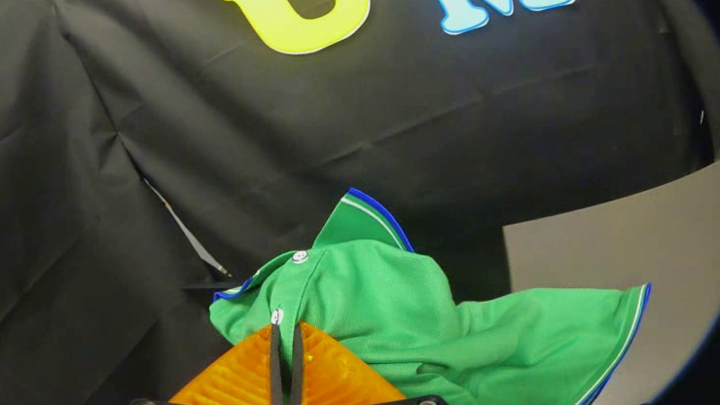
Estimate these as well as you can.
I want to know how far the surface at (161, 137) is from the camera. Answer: 691 millimetres
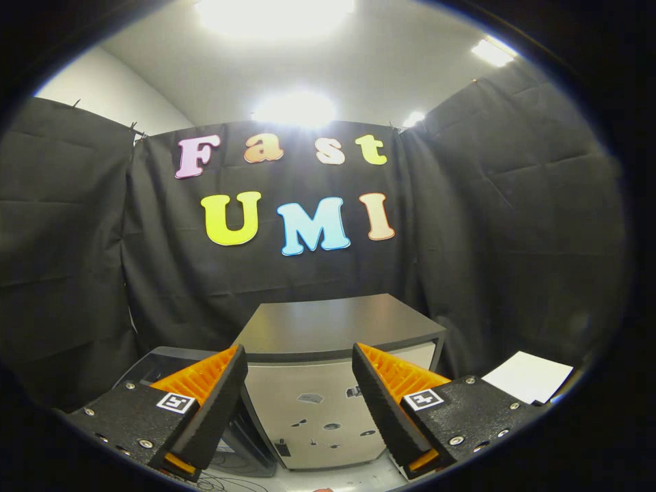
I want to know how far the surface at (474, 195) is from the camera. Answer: 800 millimetres
